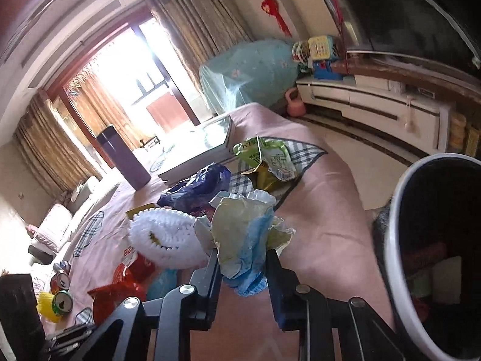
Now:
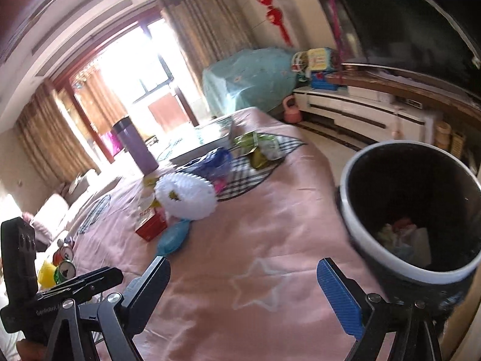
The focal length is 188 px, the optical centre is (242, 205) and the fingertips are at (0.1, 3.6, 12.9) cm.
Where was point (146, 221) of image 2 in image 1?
[130, 263]
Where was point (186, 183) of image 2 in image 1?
[168, 222]
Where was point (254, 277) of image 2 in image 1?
out of view
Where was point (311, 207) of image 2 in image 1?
[347, 268]
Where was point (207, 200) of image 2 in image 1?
[196, 248]
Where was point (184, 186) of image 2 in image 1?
[166, 226]
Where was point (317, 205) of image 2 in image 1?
[355, 267]
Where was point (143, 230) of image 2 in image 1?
[129, 273]
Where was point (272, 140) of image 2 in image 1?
[282, 147]
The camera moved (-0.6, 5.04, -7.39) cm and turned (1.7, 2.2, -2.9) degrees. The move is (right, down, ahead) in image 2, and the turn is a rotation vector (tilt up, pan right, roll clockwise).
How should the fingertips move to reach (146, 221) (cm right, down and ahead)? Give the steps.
Same point in image 1: (130, 263)
Lens distortion: too large to triangulate
Estimated depth ≈ 26.6 cm
Right of the camera ≈ -15.0 cm
Down from the camera ≈ 2.4 cm
From the fingertips = (right, down, depth) − fingertips = (-15.0, 2.4, 26.6) − (0.1, 3.6, 12.9) = (-15.1, -1.2, 13.7) cm
Between the fingers? no
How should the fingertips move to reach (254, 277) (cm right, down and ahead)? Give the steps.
Same point in image 1: out of view, so can't triangulate
Estimated depth ≈ 16.9 cm
Right of the camera ≈ 1.2 cm
Down from the camera ≈ 6.8 cm
From the fingertips = (right, down, depth) − fingertips = (1.2, 6.8, 16.9) − (0.1, 3.6, 12.9) = (1.1, 3.2, 4.0) cm
Between the fingers? no
